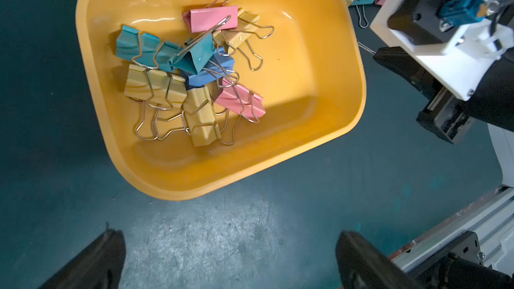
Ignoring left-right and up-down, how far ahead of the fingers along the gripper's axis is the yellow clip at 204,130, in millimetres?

The axial distance from the jaws to the yellow clip at 204,130 is 120 millimetres.

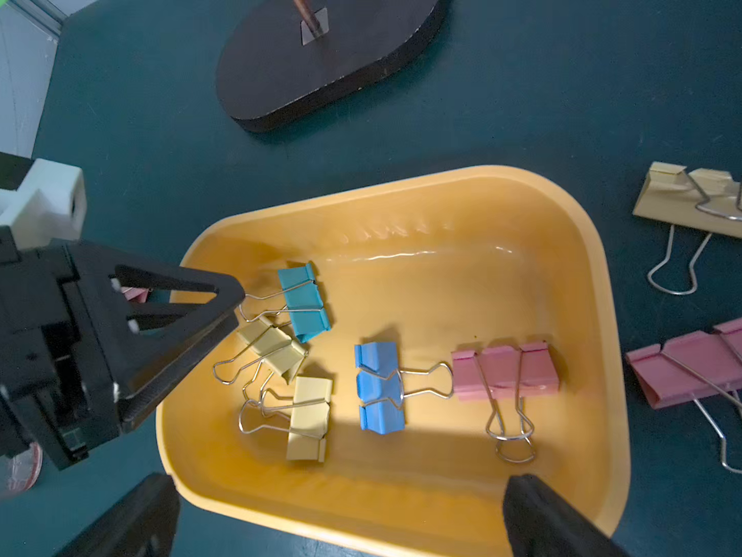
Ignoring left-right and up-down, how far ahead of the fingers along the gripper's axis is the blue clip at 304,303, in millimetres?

The axial distance from the jaws to the blue clip at 304,303 is 168 millimetres.

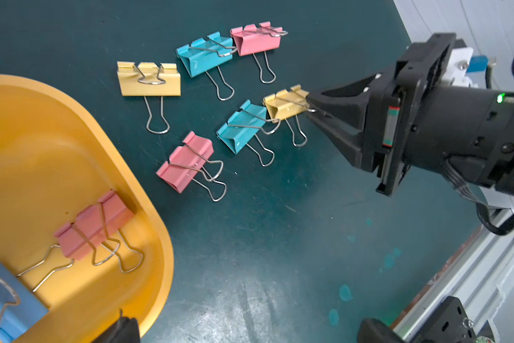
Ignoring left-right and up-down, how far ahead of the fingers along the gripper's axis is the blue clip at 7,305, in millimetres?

The axial distance from the jaws to the blue clip at 7,305 is 48 millimetres.

